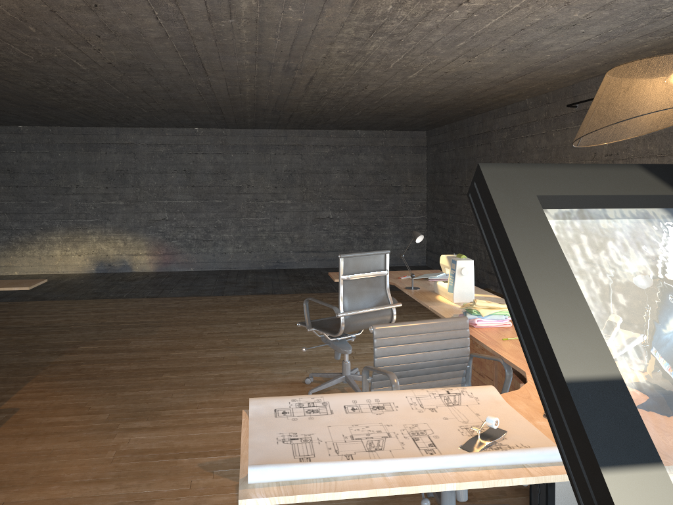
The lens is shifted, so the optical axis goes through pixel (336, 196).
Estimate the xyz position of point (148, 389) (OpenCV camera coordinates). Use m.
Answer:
(-1.35, 1.39, 4.17)

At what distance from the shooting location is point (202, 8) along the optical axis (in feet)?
11.3

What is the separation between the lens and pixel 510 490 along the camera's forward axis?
2781 millimetres

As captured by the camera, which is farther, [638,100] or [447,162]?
[447,162]

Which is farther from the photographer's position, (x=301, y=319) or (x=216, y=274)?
(x=216, y=274)

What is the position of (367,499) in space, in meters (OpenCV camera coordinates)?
(0.15, 1.41, 2.70)

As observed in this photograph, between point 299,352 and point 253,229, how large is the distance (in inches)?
228

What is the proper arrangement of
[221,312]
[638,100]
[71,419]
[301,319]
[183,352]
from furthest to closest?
[221,312] → [301,319] → [183,352] → [71,419] → [638,100]

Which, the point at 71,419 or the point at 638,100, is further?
the point at 71,419

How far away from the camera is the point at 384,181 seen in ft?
36.3

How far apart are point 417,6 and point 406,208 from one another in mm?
7893

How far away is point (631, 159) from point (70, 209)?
8960 mm

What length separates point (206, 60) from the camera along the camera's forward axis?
488 centimetres

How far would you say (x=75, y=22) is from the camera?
3725mm

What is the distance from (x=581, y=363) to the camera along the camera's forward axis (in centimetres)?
19

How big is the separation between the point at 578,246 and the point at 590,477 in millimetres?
19462

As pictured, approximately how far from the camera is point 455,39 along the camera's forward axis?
420 cm

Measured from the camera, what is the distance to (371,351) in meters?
5.12

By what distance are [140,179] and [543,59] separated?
25.3 ft

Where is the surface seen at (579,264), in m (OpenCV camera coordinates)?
(7.42, 2.07, 17.73)

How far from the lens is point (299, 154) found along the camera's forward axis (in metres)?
10.8

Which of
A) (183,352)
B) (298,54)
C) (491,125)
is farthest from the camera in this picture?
(491,125)

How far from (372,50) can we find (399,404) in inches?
125
